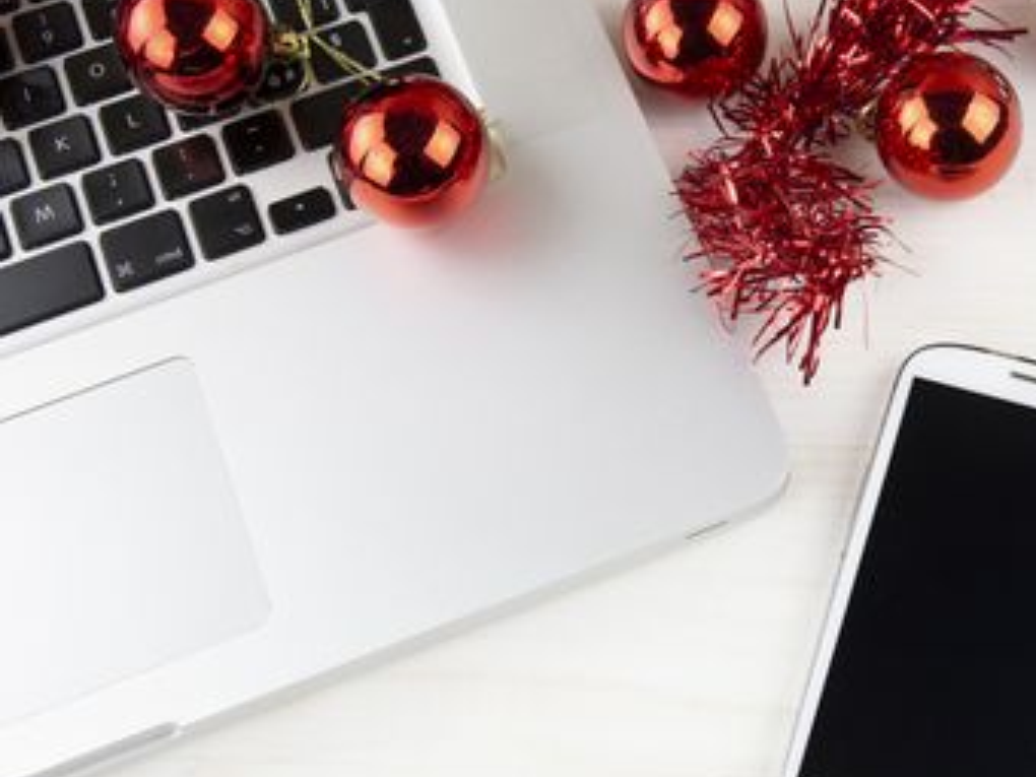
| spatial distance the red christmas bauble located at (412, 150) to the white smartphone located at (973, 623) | 0.186 meters |
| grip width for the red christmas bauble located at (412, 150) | 0.038 meters |
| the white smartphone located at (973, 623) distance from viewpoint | 0.633 meters |
